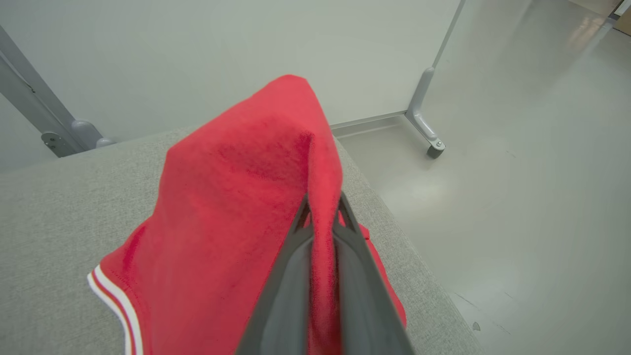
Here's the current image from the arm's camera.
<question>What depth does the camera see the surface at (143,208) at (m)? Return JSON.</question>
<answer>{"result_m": 0.251}</answer>
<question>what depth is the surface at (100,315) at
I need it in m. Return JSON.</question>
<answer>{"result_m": 0.192}</answer>
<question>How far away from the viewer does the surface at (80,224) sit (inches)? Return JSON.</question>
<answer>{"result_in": 9.1}</answer>
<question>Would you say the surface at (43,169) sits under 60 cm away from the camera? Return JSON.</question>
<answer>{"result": true}</answer>
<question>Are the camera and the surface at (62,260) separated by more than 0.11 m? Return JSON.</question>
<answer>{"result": true}</answer>
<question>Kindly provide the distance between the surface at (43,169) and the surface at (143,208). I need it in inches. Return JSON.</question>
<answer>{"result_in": 6.1}</answer>
